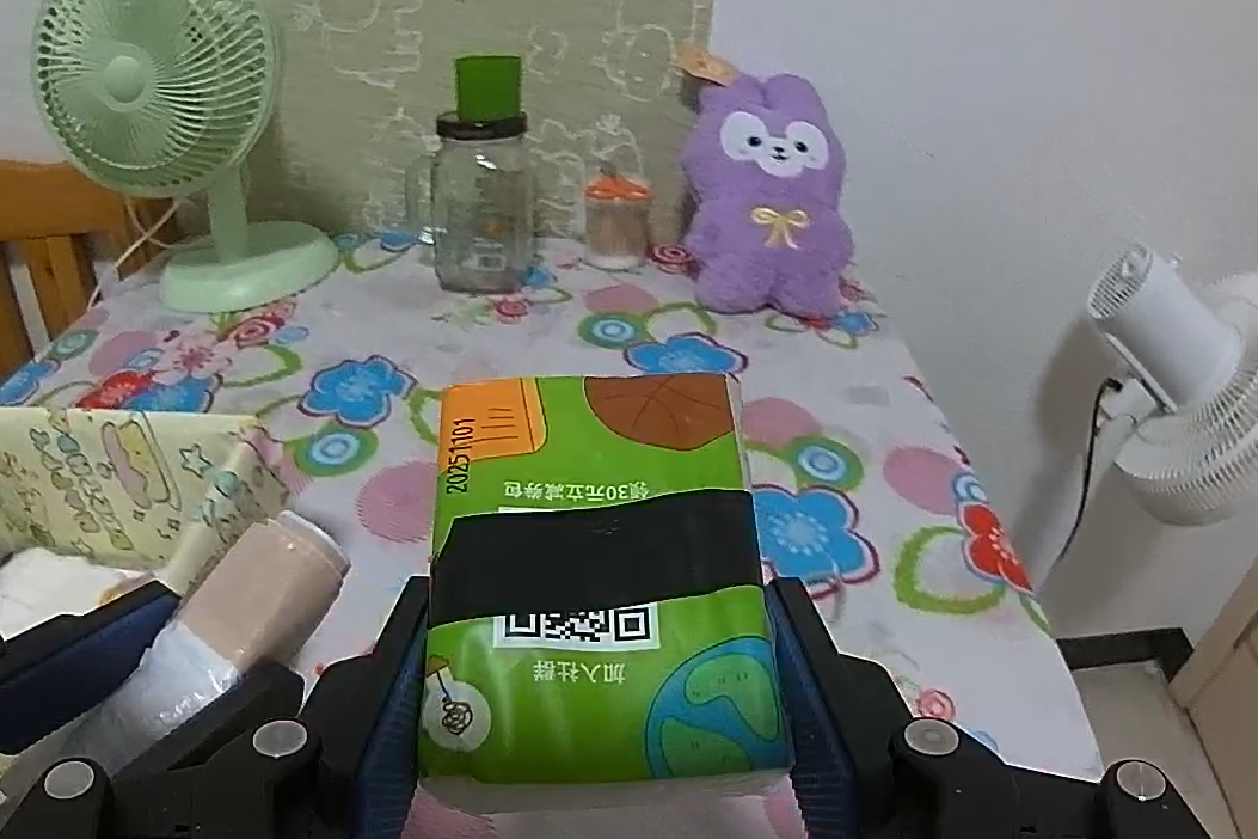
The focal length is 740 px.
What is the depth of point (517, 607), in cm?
10.2
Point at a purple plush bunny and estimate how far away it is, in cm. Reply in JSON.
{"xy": [771, 201], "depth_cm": 54.7}
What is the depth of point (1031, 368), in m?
0.757
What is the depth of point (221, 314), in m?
0.545
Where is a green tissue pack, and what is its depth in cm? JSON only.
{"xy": [596, 536], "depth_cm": 11.0}
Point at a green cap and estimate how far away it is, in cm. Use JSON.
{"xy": [489, 89], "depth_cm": 50.3}
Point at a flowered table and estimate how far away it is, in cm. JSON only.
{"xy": [489, 356], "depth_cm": 49.8}
